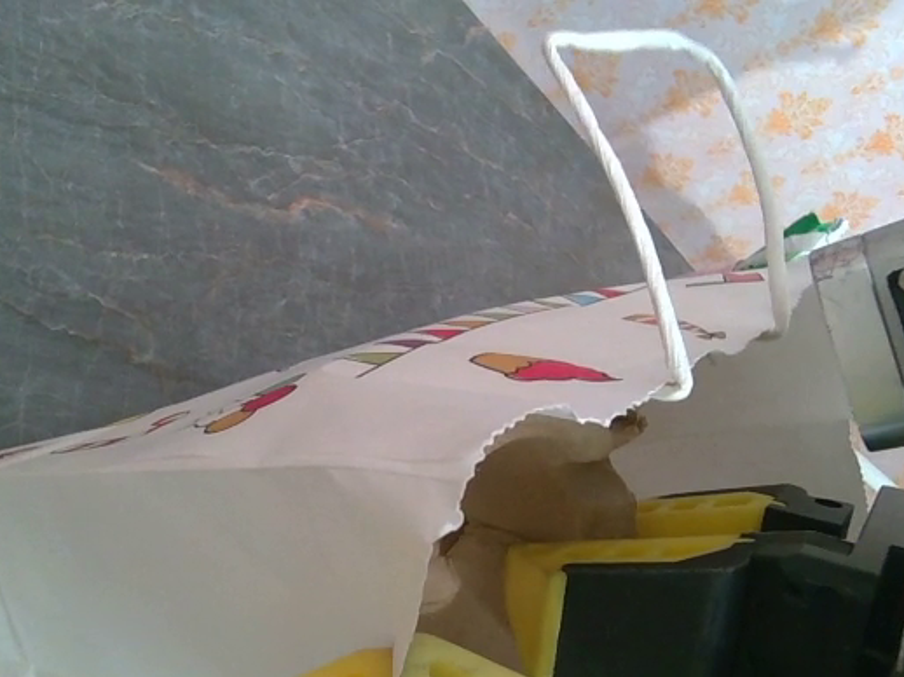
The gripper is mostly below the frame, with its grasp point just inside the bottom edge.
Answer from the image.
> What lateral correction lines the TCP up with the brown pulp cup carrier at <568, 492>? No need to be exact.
40 mm to the right
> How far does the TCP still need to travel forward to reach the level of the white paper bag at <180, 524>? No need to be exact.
39 mm
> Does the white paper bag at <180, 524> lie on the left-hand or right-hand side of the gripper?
Left
